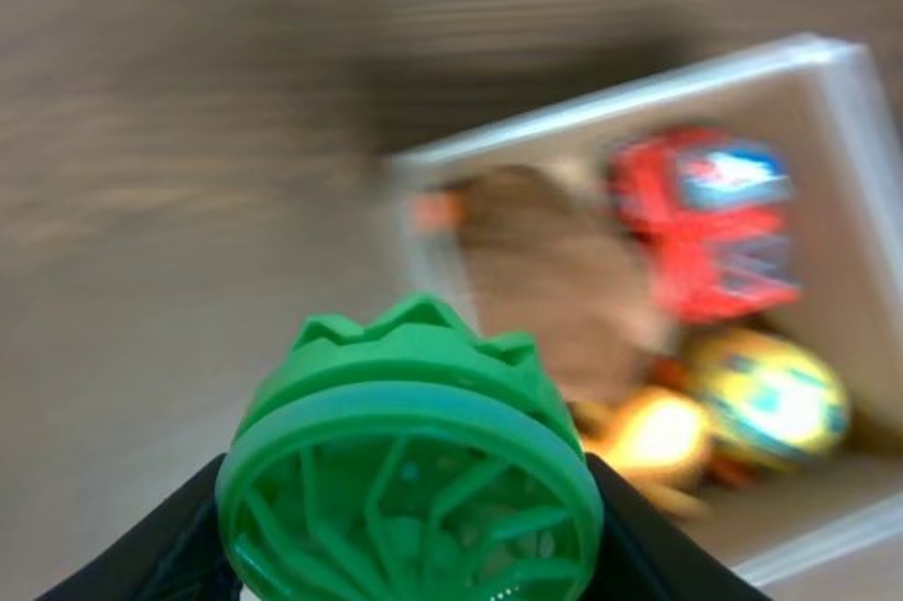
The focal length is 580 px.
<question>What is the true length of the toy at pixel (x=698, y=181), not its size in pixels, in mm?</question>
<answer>about 90 millimeters</answer>
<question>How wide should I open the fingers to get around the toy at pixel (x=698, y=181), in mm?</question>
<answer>about 61 millimeters</answer>
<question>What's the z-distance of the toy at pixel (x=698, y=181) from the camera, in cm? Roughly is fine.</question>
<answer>about 26 centimeters</answer>
